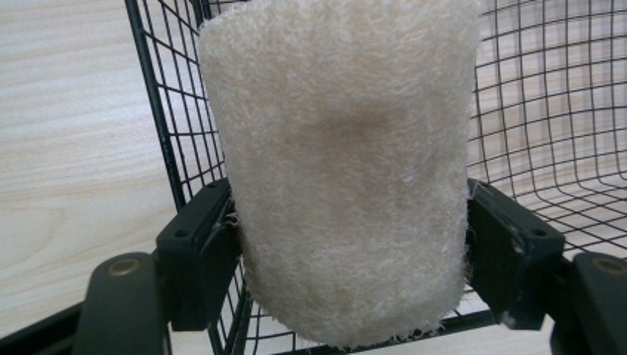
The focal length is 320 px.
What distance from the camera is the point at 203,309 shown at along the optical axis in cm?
7.0

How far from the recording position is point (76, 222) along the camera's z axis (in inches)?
6.46

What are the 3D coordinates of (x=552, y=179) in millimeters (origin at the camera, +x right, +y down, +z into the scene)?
(141, 1, 188)

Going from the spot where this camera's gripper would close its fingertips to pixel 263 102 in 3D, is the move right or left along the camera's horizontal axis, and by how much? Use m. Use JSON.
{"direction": "left", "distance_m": 0.017}

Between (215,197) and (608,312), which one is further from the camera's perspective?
(215,197)

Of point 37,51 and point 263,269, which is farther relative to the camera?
point 37,51

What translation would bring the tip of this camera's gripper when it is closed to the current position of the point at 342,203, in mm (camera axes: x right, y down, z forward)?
(-5, -3, -60)

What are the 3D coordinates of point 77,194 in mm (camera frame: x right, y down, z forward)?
(-120, 9, 162)

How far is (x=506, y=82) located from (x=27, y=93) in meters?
0.246

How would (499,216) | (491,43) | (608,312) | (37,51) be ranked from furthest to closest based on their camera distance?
(491,43) > (37,51) > (499,216) > (608,312)

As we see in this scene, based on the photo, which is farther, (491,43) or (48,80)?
(491,43)

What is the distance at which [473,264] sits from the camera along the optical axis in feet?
0.258

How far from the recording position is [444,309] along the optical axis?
6.4 centimetres

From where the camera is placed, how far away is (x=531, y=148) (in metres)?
0.182

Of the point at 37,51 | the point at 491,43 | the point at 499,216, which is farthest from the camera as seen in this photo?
the point at 491,43

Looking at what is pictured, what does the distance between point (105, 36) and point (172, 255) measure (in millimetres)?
140

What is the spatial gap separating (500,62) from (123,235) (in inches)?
8.82

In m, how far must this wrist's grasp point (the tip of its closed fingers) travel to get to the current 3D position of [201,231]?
0.055

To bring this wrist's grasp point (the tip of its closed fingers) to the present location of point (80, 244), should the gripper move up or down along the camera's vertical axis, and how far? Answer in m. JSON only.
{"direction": "down", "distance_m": 0.027}

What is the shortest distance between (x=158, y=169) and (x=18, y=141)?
2.62 inches

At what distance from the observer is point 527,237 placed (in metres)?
0.064

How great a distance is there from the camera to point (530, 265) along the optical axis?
0.064 m

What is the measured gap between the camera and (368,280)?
0.057 meters

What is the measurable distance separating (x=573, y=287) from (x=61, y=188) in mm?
204

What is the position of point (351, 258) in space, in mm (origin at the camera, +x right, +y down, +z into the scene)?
(6, 14, 55)

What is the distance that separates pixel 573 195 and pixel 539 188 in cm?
2.3

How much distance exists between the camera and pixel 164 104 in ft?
0.528
